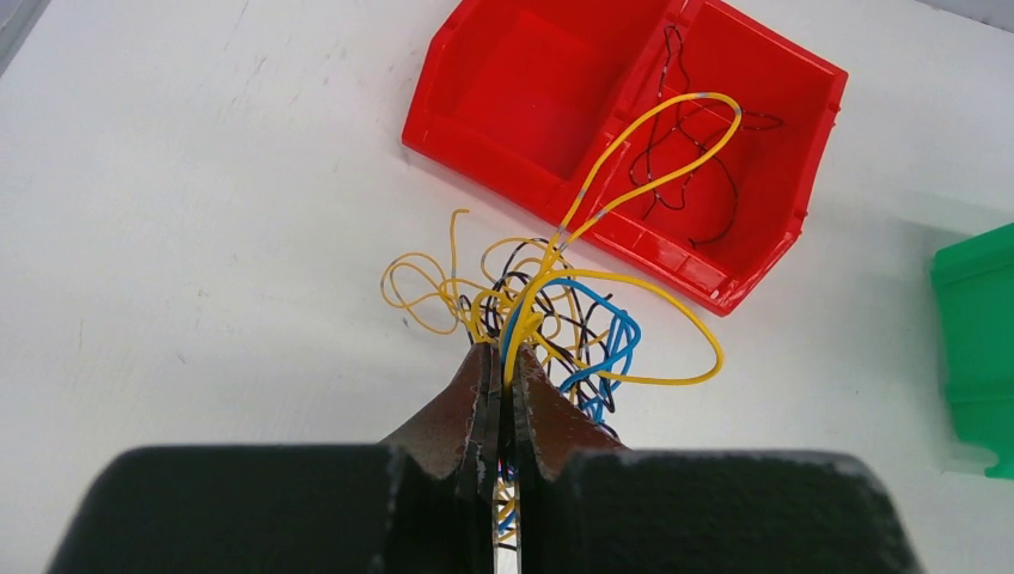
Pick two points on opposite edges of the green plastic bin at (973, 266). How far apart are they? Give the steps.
Physical size ≈ 14.5 cm
Edges: (972, 238), (972, 443)
Size in pixels = 443 − 238 = 205 px
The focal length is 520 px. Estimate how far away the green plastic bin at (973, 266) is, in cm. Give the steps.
Distance = focal length × physical size ÷ size in pixels = 520 × 14.5 ÷ 205 = 36.8 cm
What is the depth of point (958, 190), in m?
0.438
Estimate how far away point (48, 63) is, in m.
0.339
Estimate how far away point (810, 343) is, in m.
0.372
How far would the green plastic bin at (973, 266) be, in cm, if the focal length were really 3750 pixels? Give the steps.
Distance = focal length × physical size ÷ size in pixels = 3750 × 14.5 ÷ 205 = 265.2 cm
